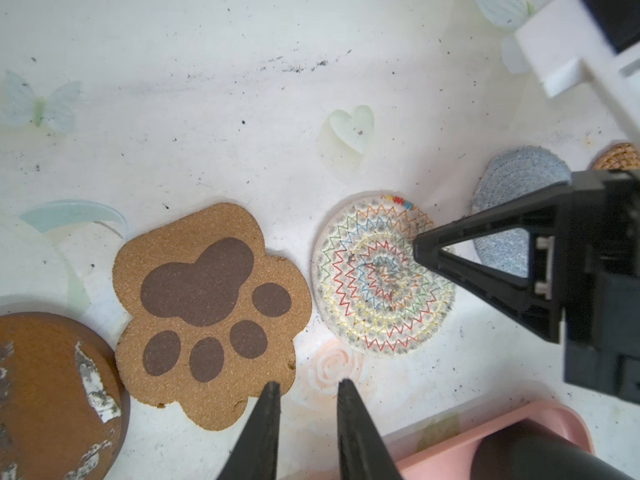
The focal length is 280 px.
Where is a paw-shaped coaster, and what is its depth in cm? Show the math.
Location: (206, 314)
Endpoints: (169, 224), (245, 406)
Size in pixels = √((245 - 169)² + (406 - 224)²) = 197 px
Physical size ≈ 11.4 cm
Depth = focal length · physical size / size in pixels = 280 · 11.4 / 197 = 16.2 cm
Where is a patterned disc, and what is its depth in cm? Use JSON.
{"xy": [370, 296], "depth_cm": 19.0}
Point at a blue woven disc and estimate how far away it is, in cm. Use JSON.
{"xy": [517, 171], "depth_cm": 21.7}
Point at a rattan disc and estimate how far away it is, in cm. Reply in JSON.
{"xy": [617, 155], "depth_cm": 23.6}
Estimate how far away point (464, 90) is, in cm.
22.0
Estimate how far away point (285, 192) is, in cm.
19.0
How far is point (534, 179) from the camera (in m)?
0.219
